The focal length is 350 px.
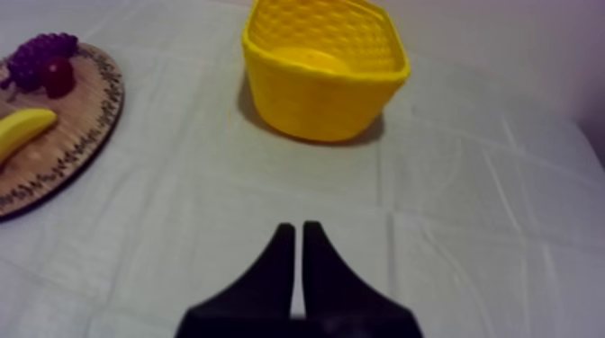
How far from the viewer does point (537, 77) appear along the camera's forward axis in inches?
24.47

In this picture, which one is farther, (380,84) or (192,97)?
(192,97)

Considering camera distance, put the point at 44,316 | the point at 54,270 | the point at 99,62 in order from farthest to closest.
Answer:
1. the point at 99,62
2. the point at 54,270
3. the point at 44,316

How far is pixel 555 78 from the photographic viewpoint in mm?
611

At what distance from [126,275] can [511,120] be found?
629mm

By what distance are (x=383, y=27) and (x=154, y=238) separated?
37.1 cm

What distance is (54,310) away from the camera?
21.3 centimetres

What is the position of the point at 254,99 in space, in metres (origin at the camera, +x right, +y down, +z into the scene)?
(-0.065, -0.080, 0.383)

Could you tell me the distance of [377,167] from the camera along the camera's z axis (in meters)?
0.399

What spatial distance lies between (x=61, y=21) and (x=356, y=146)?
0.543 m

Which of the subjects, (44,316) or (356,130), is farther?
(356,130)

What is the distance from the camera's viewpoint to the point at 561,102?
647 millimetres

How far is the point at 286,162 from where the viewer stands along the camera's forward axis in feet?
1.222

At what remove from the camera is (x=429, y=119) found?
490mm

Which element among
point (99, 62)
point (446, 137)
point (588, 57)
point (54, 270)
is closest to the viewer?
point (54, 270)

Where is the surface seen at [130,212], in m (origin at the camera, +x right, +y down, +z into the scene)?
(-0.168, 0.039, 0.290)

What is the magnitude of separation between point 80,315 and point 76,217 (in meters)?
0.095

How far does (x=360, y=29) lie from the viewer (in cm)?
45.9

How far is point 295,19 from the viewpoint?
0.478 metres

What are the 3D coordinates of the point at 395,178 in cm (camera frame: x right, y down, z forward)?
(9.5, 0.9, 39.5)

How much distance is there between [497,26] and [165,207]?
2.095 ft

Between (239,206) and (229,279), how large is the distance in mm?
74

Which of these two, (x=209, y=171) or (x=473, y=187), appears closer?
(x=209, y=171)
